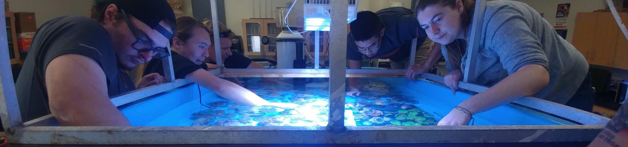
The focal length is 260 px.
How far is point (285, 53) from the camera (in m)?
2.223
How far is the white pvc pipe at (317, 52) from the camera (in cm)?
183.7
